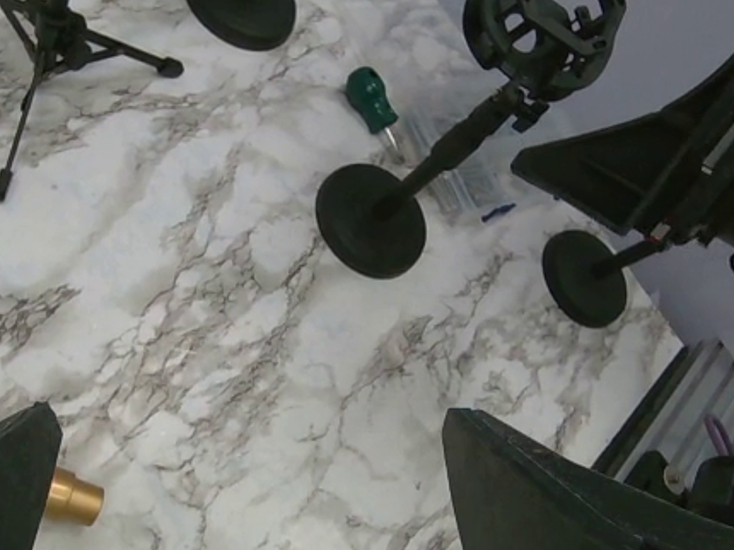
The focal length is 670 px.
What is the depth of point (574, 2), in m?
0.701
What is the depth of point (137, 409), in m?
0.458
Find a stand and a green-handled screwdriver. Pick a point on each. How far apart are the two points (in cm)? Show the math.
Stand: at (241, 0), depth ≈ 60.7 cm
Green-handled screwdriver: at (367, 94), depth ≈ 62.5 cm
Difference across the image ≈ 14.2 cm
Depth difference = 62.5 − 60.7 = 1.8 cm
Distance = √(difference across the image² + depth difference²) = √(14.2² + 1.8²) = 14.3 cm
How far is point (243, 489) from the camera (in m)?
0.474
